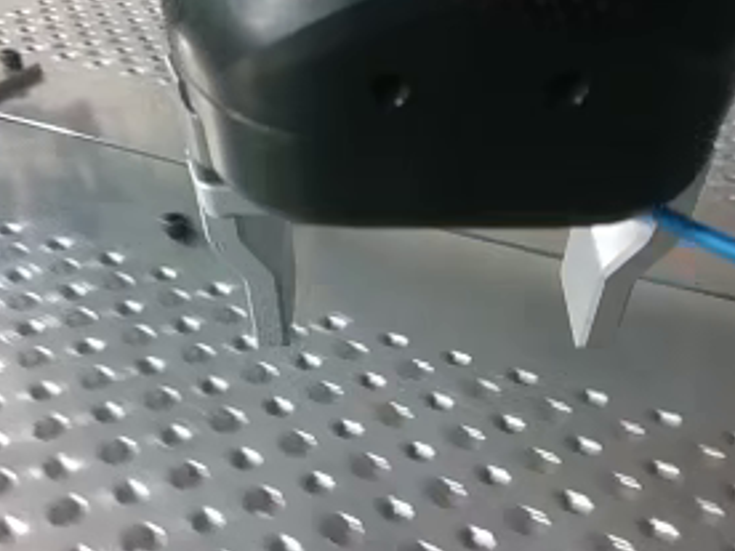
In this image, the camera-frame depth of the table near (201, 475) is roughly 200 mm.
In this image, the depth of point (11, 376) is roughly 225 mm.
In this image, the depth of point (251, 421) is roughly 216 mm.
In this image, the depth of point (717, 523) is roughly 197 mm.
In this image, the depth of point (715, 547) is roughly 191 mm.
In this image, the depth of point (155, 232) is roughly 287 mm.
